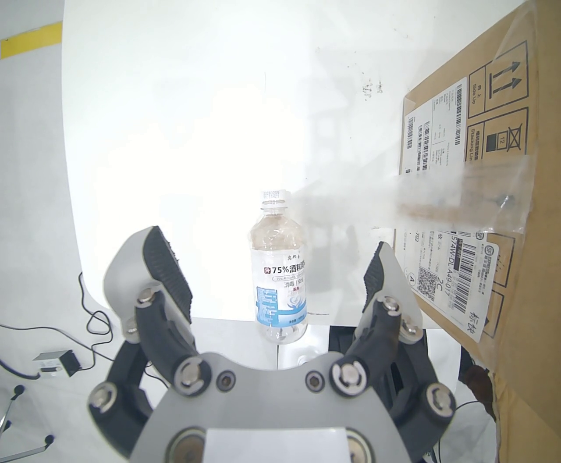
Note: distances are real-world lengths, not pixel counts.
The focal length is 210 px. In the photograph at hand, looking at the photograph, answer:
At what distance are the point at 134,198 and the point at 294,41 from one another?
0.928 ft

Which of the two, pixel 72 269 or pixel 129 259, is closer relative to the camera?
pixel 129 259

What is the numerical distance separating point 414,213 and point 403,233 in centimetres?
3.3

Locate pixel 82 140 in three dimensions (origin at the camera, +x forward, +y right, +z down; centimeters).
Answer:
(26.7, -25.7, -12.8)

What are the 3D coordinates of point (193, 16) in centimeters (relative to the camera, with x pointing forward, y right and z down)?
(23.1, -9.4, -26.0)

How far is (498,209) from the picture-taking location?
0.127m

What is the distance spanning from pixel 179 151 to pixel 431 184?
28.8cm

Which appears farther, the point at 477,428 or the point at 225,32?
the point at 477,428

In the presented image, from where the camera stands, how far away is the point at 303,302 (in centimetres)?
23.3

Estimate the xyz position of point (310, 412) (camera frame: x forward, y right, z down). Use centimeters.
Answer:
(5.1, 1.0, 4.6)

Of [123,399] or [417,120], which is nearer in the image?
[123,399]

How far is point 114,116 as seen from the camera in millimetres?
259

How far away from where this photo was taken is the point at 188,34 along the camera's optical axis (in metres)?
0.236

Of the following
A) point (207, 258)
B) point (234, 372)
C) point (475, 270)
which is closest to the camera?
point (234, 372)

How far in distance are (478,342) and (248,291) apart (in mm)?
247

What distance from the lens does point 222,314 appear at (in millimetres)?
314

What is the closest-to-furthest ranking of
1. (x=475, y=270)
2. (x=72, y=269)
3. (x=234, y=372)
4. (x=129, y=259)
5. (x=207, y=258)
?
(x=234, y=372) → (x=129, y=259) → (x=475, y=270) → (x=207, y=258) → (x=72, y=269)

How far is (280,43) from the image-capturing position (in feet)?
0.773

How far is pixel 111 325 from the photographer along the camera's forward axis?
101.6 cm

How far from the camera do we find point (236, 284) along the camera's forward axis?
0.303 meters

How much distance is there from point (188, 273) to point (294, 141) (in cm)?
23.2

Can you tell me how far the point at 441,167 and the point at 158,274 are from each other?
0.768ft

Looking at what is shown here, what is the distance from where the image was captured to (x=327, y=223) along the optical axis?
10.93 inches
